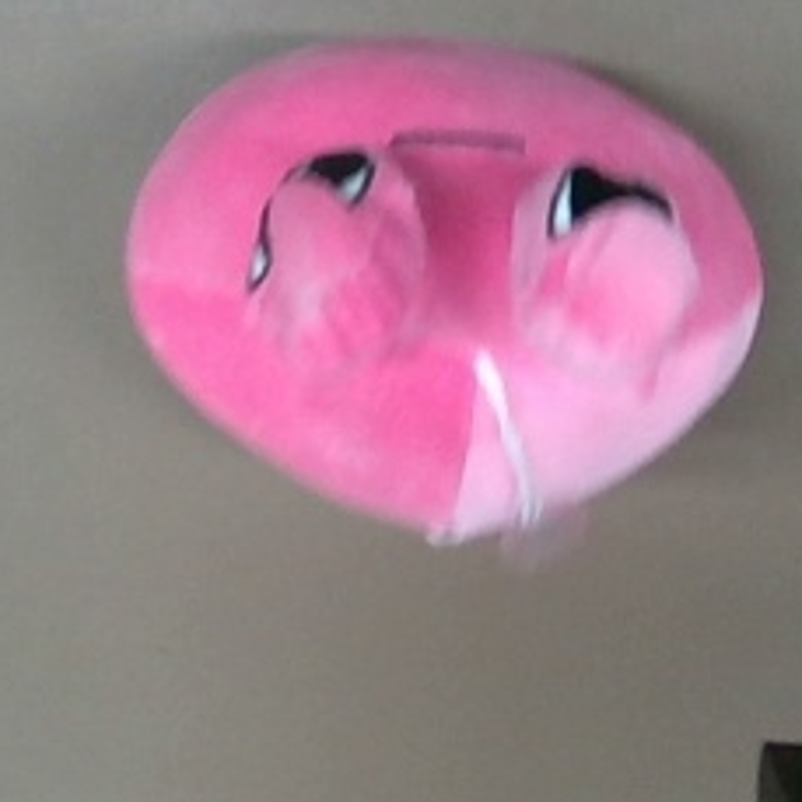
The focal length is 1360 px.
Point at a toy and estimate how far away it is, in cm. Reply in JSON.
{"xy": [439, 285], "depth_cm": 33.6}
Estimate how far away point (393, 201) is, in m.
0.314
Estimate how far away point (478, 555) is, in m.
0.514
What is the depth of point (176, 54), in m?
0.473
